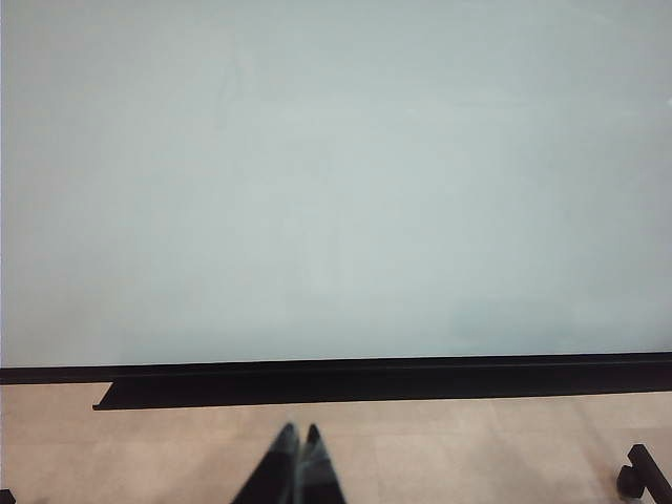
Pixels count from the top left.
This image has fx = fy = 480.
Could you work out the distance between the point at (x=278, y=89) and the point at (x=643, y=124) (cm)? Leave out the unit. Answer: 40.2
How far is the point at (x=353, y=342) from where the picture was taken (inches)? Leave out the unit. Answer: 26.8
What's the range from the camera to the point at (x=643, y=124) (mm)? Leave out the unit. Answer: 531
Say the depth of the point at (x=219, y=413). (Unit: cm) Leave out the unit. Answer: 58.1
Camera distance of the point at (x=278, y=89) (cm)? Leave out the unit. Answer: 50.5
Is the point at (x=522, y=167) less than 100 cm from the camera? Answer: Yes
